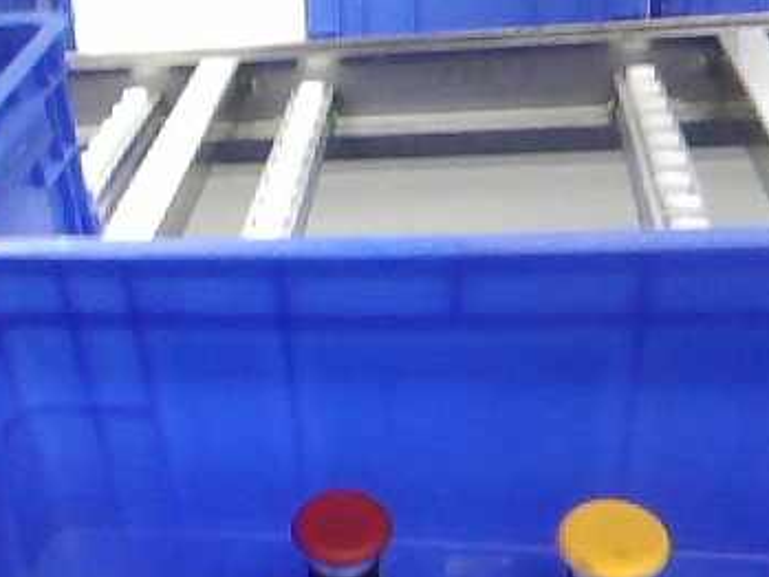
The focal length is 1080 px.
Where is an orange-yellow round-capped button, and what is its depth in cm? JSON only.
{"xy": [615, 540], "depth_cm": 39.5}
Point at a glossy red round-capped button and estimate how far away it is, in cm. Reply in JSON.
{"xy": [340, 527], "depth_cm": 42.2}
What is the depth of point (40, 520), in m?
0.53
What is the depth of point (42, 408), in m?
0.50
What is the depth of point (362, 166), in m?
1.07
